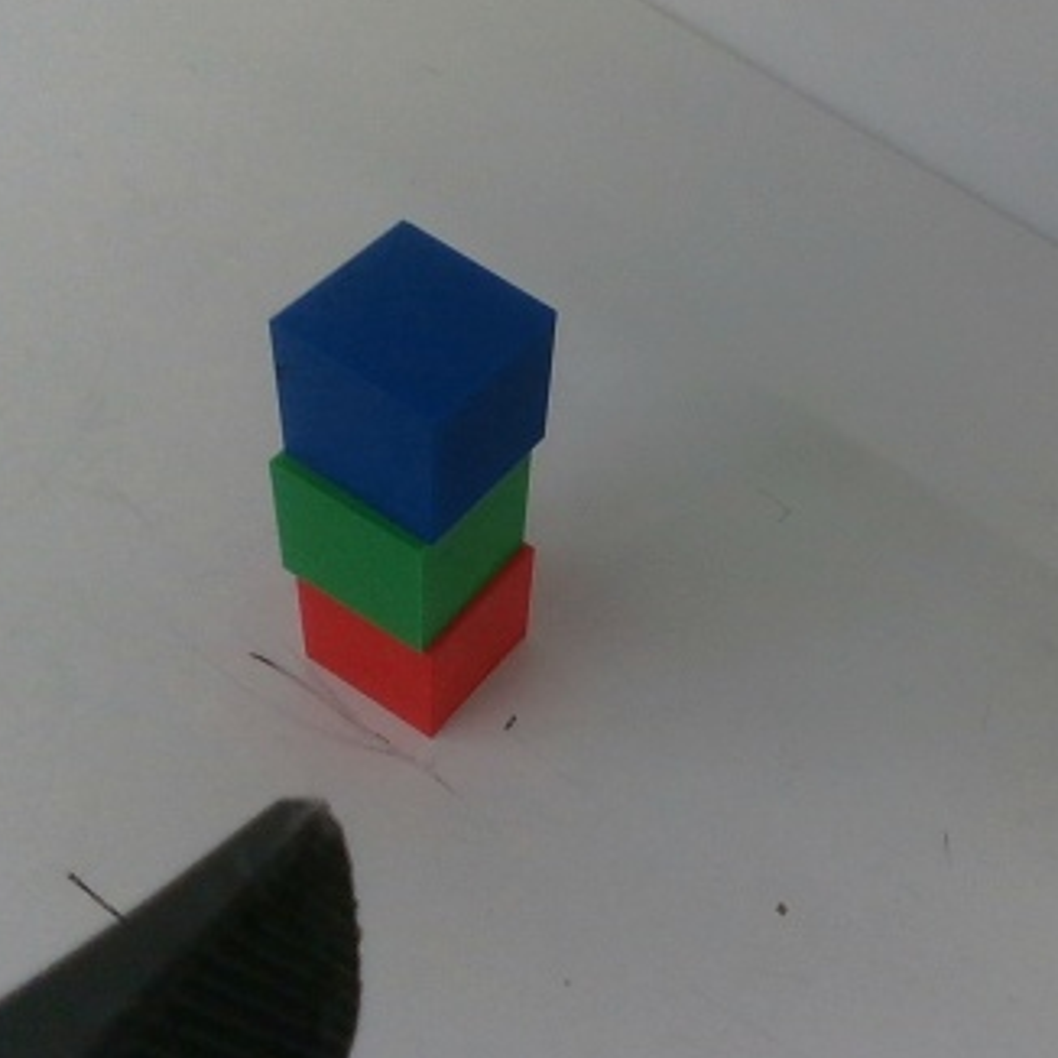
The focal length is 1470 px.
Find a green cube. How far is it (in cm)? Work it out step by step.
Pixel: (407, 579)
Edges: (282, 550), (513, 553)
Span in the image = sqrt((513 - 282)^2 + (553 - 550)^2) = 231 px
Real span ≈ 6.5 cm
Distance = focal length * real span / span in the image = 1470 * 6.5 / 231 = 41.4 cm
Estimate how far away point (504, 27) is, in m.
0.671
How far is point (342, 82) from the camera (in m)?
0.632
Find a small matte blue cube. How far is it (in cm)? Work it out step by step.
Pixel: (413, 345)
Edges: (296, 301), (527, 451)
Span in the image = sqrt((527 - 296)^2 + (451 - 301)^2) = 275 px
Real span ≈ 7.1 cm
Distance = focal length * real span / span in the image = 1470 * 7.1 / 275 = 38.0 cm
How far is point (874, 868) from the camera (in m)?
0.469
